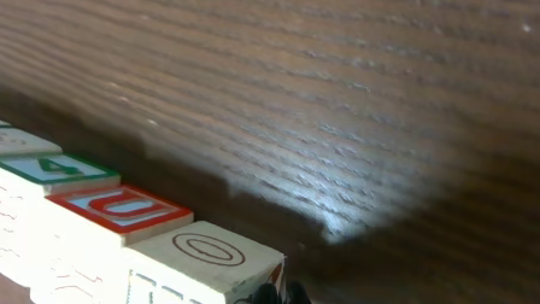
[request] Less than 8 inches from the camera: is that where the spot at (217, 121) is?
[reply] yes
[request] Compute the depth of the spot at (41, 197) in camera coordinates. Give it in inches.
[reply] 3.9 inches or so.
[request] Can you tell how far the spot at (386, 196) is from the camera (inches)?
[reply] It's 3.6 inches away.
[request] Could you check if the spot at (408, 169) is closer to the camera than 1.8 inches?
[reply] no
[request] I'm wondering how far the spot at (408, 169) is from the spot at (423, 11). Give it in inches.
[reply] It's about 1.4 inches.
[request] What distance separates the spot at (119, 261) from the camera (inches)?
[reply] It's 3.4 inches away.
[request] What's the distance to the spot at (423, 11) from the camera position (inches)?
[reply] Depth: 3.4 inches.
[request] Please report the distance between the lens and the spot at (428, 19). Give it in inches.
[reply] It's about 3.4 inches away.
